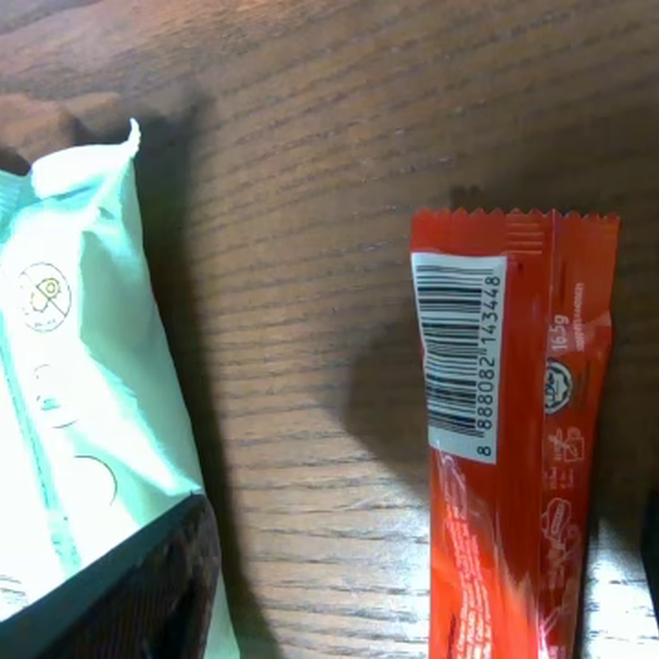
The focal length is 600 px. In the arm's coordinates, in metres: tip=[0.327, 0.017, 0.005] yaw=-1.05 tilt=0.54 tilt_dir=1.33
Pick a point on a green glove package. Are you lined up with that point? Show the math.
Green glove package: pixel (55, 418)
Spot straight below the gripper: (436, 526)
Offset right in the image ≈ -0.072 m
Offset up in the image ≈ 0.016 m
Image right, in the arm's axes = (cos(yaw), sin(yaw)) = (cos(-1.05), sin(-1.05)) = (0.498, -0.867)
Image up, in the arm's axes = (-sin(yaw), cos(yaw)) = (0.867, 0.498)
Move = offset right × image right + offset up × image up = -0.072 × (0.498, -0.867) + 0.016 × (0.867, 0.498) = (-0.022, 0.070) m
New position = tip + move = (0.327, 0.017) + (-0.022, 0.070) = (0.305, 0.087) m
Length of the move = √((-0.022)² + 0.070²) = 0.073 m
Lined up (within 0.02 m)? 0.073 ≥ 0.02, so no
